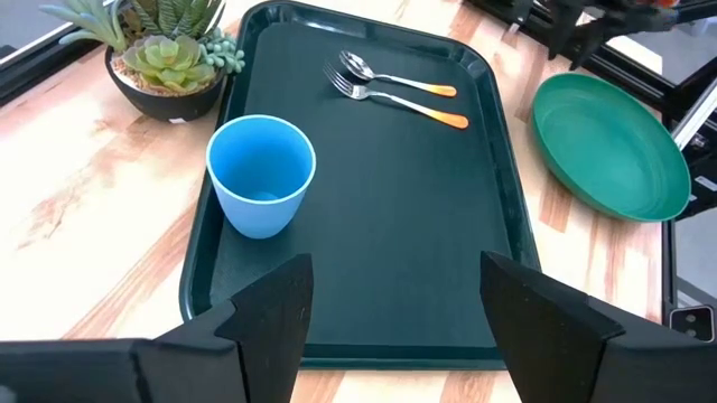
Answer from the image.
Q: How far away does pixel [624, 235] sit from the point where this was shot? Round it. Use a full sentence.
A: The z-distance from the camera to pixel [624, 235] is 49cm.
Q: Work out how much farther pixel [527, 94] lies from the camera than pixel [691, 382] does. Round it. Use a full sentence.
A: Depth-wise, pixel [527, 94] exceeds pixel [691, 382] by 54cm.
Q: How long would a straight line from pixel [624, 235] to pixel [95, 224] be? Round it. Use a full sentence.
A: Measured in 3D, the distance from pixel [624, 235] to pixel [95, 224] is 62cm.
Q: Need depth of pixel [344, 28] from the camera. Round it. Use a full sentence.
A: Pixel [344, 28] lies at roughly 52cm from the camera.
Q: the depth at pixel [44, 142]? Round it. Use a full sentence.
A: Pixel [44, 142] appears at a camera distance of 34cm.
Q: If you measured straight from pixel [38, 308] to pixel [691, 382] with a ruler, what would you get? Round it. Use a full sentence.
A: The distance separating pixel [38, 308] and pixel [691, 382] is roughly 38cm.
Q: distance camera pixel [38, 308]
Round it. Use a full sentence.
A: Seen from the camera, pixel [38, 308] lies at a depth of 28cm.
